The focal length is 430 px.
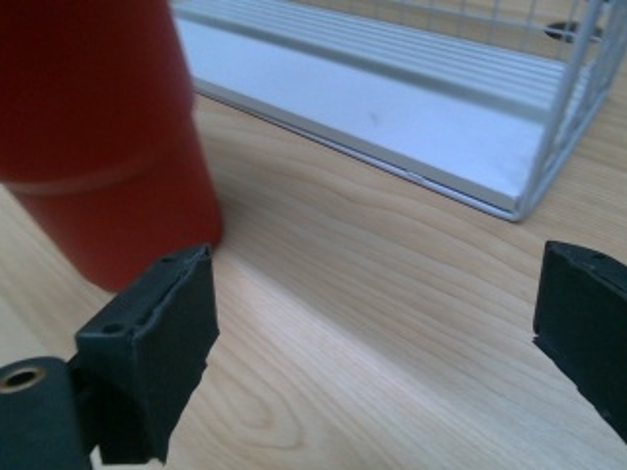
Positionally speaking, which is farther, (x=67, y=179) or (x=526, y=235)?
(x=526, y=235)

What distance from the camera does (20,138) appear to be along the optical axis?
0.145 metres

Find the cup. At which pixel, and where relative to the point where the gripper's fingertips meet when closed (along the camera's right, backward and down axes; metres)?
(79, 126), offset (-0.095, -0.037, -0.043)

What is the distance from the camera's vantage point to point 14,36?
125 millimetres

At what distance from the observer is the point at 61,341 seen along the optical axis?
19.6 cm

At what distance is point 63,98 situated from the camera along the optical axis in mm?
141

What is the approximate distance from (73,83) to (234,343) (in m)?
0.117

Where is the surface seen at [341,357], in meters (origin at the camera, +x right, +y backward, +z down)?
(0.012, -0.181, 0.052)

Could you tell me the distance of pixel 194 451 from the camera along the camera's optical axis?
0.528ft

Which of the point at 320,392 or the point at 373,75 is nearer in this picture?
the point at 320,392

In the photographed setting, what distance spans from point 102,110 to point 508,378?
0.183 meters

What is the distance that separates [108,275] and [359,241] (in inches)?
4.84

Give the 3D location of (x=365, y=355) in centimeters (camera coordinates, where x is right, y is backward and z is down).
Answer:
(2.2, -18.1, 5.1)

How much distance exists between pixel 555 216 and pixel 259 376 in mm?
177

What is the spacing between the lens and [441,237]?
0.221 metres

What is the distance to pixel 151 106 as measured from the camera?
0.163 meters

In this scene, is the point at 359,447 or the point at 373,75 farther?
the point at 373,75

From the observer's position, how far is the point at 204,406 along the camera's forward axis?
0.172 m
